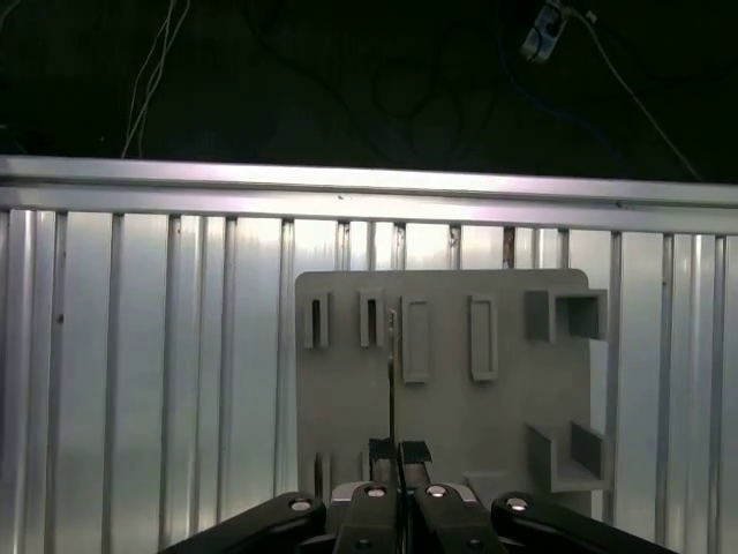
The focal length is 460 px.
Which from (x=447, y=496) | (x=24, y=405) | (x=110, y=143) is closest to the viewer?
(x=447, y=496)

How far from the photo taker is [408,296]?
0.309 meters

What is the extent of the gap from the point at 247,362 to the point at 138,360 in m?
0.076

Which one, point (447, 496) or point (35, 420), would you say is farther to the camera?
point (35, 420)

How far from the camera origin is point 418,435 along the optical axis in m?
0.317

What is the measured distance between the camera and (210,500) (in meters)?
0.321

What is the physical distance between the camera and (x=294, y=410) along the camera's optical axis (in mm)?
323

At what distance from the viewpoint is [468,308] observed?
1.042 feet

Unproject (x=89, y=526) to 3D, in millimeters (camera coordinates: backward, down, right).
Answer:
(-318, 171, -196)

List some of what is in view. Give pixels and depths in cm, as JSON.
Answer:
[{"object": "grey plastic holder tray", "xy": [346, 404], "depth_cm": 31.7}]

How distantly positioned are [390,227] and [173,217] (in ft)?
0.511

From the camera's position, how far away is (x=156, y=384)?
32.0 cm

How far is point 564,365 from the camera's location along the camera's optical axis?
12.73 inches

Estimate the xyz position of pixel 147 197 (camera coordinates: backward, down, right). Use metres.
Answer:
(-0.321, -0.061, -0.156)

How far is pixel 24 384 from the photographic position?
0.317 metres

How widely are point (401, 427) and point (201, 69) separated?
3.756ft

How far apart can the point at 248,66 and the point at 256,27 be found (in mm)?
103

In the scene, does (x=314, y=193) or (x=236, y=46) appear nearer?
(x=314, y=193)
